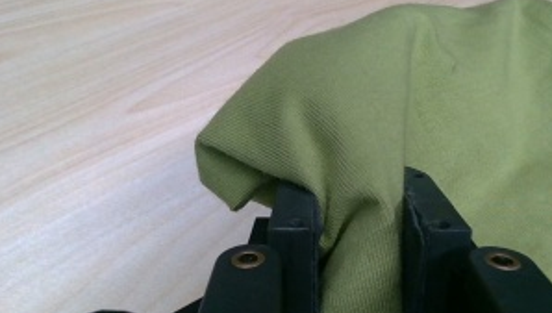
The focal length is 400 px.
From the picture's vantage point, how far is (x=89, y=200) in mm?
181

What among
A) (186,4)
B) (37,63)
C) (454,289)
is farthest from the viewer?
(186,4)

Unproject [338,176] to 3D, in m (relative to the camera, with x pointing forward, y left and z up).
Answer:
(0.086, -0.014, -0.004)

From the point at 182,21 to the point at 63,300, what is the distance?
15.3 cm

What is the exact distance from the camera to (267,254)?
0.073 meters

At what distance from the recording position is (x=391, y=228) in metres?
0.083

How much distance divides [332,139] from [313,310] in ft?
0.117

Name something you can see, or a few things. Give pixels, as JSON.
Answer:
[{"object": "green cloth", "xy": [445, 132]}]

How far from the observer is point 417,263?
0.244ft

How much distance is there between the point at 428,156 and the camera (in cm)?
10.9

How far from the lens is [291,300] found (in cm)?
7.7

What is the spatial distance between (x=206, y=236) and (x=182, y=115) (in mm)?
63

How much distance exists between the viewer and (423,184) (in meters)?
0.091

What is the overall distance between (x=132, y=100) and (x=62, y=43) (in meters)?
0.049

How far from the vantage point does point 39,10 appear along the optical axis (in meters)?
0.226

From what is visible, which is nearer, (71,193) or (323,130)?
(323,130)

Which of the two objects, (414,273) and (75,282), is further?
(75,282)

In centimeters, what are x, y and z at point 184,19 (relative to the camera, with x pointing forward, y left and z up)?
(23.5, 5.0, 7.6)
